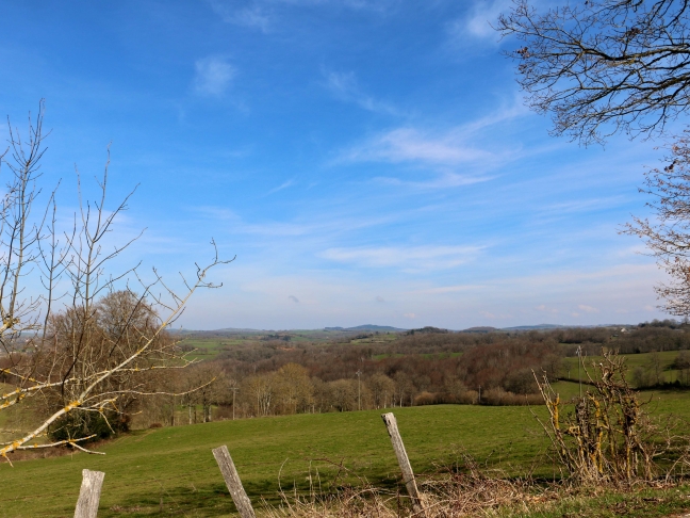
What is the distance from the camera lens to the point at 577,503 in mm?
5120

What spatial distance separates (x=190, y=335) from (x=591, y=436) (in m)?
5.41

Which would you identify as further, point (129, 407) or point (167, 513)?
point (129, 407)

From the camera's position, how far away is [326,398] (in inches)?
2645

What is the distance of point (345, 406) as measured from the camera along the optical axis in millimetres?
67182

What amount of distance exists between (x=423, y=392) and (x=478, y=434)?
4989cm

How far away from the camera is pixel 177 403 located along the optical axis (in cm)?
4819

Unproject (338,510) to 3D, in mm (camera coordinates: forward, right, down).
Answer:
(5128, -72, 2646)

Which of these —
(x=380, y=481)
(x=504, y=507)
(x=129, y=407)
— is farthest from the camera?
(x=129, y=407)

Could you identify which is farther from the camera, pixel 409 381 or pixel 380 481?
pixel 409 381

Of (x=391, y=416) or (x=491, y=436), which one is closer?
(x=391, y=416)

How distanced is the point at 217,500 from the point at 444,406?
29.6 m

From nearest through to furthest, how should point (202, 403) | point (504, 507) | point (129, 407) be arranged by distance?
point (504, 507)
point (129, 407)
point (202, 403)

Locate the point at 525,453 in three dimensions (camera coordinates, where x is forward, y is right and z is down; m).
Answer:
(14.65, 5.44, 5.86)

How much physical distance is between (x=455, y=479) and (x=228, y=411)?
61.8 m

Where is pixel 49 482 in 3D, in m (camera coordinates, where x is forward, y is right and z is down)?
(22.08, -13.41, 10.13)

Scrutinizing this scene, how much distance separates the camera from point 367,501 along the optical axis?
5.52 metres

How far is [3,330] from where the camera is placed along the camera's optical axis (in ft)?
12.7

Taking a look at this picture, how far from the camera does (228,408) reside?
210ft

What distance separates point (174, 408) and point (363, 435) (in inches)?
1108

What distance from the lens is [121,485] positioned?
63.9 feet

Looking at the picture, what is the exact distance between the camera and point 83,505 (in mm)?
3937

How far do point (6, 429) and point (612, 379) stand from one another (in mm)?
7277
